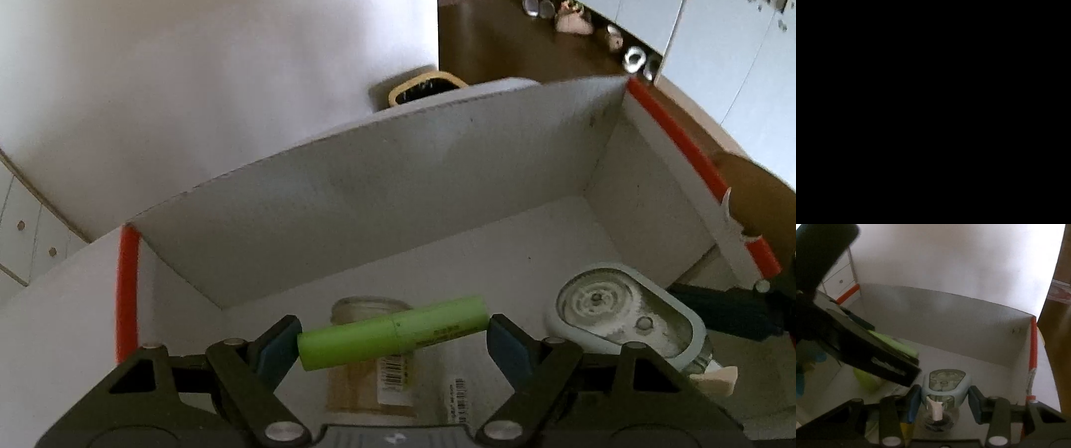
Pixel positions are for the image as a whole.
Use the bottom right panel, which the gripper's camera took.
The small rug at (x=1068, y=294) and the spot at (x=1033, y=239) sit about sixty-seven inches from each other.
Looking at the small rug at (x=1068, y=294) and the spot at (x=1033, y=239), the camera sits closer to the spot at (x=1033, y=239).
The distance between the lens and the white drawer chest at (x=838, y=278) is thirty-seven inches.
